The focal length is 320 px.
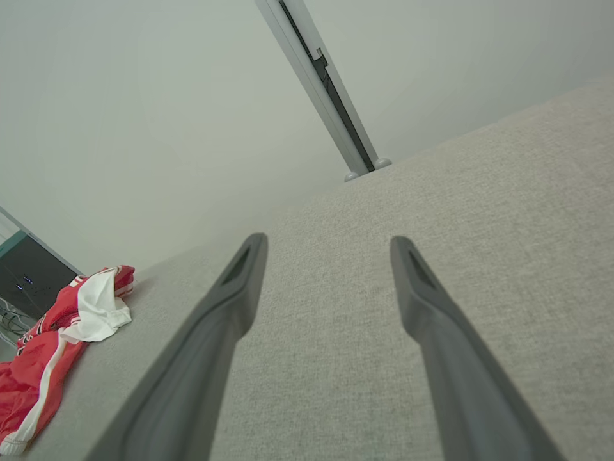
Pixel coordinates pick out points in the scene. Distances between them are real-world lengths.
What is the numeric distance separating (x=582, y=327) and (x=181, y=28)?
0.739 m

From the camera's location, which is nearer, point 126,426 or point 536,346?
point 126,426

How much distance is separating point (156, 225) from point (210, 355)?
37.17 inches

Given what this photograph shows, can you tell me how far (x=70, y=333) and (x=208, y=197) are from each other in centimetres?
45.4

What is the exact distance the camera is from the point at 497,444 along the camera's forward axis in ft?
0.163

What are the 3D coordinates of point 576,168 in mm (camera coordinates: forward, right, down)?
(214, 202, -47)

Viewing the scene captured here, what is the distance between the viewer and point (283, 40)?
0.585m

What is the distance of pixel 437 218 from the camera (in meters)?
0.255

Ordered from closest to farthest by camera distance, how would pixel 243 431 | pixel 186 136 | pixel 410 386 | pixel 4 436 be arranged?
pixel 410 386 → pixel 243 431 → pixel 4 436 → pixel 186 136

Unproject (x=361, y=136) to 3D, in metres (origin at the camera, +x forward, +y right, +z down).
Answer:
(0.669, 0.119, -0.206)

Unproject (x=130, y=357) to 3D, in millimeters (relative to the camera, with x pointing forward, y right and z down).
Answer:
(352, -191, 138)

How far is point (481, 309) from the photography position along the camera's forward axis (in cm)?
17.5

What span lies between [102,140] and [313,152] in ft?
1.709

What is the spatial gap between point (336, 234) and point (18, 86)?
87.9cm

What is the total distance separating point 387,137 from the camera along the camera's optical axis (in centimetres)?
66.0

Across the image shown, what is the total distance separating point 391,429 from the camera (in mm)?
157

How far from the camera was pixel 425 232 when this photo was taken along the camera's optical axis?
24.9 centimetres

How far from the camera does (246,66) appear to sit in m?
0.624

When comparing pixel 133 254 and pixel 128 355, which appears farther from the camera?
pixel 133 254

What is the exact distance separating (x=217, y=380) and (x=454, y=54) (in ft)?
2.155

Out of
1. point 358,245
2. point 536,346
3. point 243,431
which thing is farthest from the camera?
point 358,245

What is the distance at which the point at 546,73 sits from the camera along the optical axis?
1.720 feet

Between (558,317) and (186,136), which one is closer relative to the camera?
(558,317)
